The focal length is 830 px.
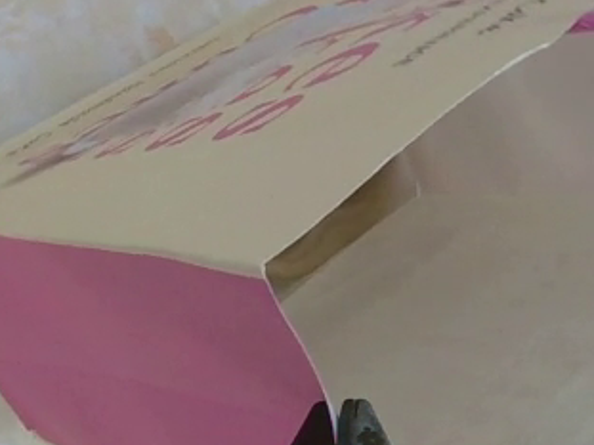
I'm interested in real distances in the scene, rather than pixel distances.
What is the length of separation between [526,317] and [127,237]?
0.593 ft

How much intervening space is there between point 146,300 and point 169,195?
0.074ft

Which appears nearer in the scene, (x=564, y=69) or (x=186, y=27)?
(x=564, y=69)

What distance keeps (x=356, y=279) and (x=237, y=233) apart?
0.762 feet

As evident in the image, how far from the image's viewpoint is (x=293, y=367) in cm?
13.2

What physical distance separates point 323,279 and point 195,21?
16.0 centimetres

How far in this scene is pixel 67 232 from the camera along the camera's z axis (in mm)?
177

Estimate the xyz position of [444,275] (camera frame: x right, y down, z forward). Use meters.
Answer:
(0.060, 0.022, 0.335)

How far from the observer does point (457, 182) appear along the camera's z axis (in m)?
0.375

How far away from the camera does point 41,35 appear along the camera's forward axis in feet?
1.365

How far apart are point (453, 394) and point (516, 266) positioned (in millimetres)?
70

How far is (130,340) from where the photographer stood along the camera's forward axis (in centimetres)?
17.6

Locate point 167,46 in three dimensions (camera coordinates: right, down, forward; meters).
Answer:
(-0.066, -0.089, 0.438)

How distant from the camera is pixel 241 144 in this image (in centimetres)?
18.0

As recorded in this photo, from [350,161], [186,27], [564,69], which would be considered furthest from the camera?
[186,27]

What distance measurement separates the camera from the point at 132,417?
203mm

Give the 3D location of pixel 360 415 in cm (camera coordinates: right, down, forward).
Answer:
(1.0, 3.1, 13.0)

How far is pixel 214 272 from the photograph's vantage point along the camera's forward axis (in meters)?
0.133

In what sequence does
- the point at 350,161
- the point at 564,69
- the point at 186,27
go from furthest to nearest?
1. the point at 186,27
2. the point at 564,69
3. the point at 350,161

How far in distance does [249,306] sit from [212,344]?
20mm

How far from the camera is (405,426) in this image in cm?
26.4
